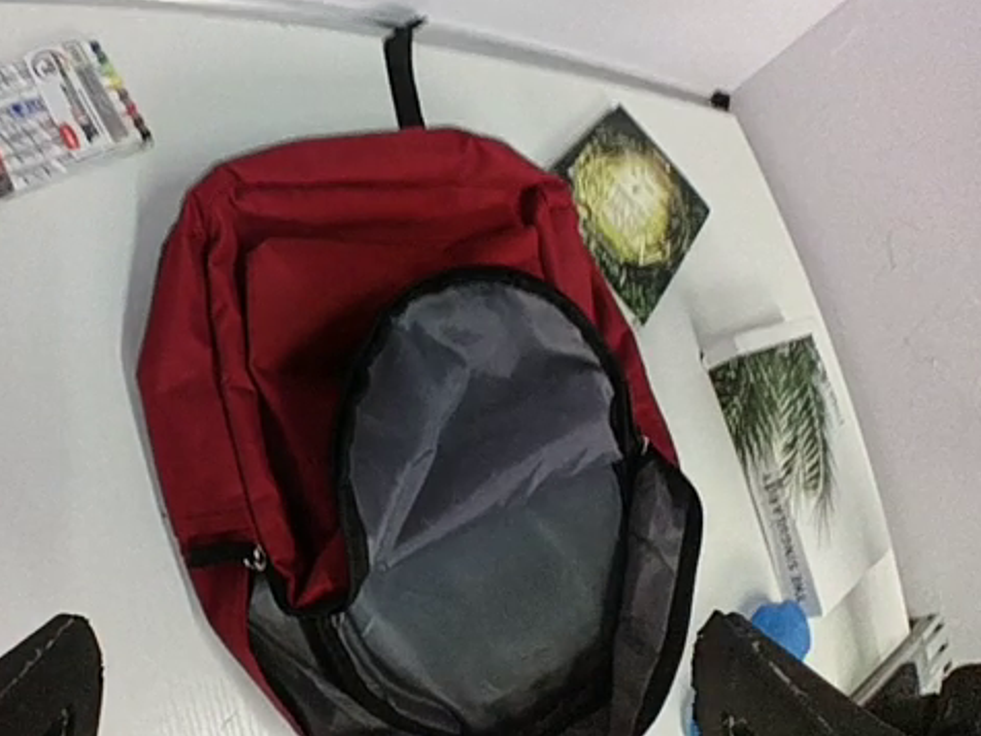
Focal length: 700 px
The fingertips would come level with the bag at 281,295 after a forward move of 26.9 cm.
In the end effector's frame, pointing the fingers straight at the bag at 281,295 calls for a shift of 6.6 cm to the left and 6.7 cm down.
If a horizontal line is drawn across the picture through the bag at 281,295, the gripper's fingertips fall below it.
